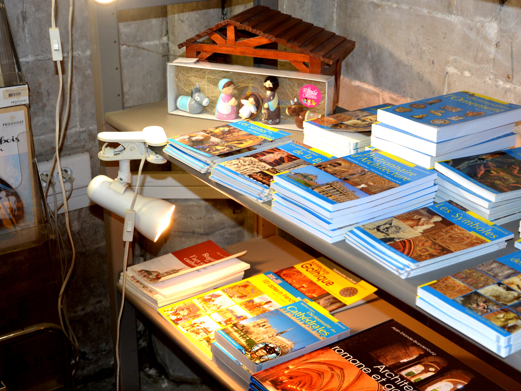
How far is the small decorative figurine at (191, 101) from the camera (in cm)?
165.2
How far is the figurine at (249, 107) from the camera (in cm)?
161.8
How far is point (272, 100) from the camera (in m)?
1.581
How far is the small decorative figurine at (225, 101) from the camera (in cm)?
162.7
